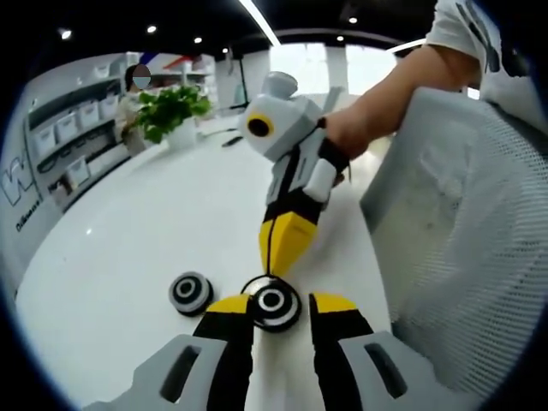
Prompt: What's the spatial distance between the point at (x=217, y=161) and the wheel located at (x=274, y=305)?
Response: Around 0.417 m.

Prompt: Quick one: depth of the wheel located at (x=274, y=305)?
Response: Around 0.123 m.

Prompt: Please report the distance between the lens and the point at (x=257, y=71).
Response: Around 3.645 m.

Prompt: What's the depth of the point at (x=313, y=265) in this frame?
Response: Around 0.170 m.

